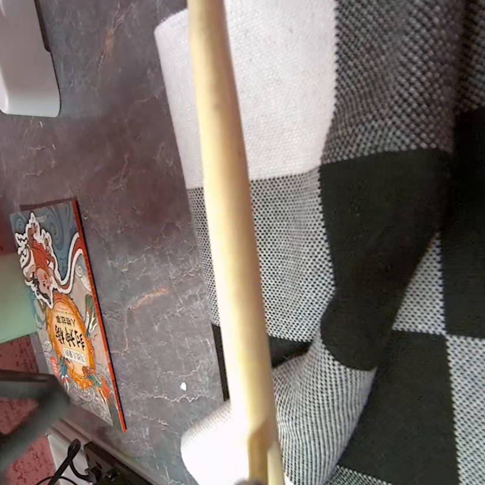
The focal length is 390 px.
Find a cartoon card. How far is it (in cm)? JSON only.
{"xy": [46, 225], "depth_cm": 42.2}
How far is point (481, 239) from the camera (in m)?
0.138
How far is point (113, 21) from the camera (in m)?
0.265
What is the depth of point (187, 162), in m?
0.228
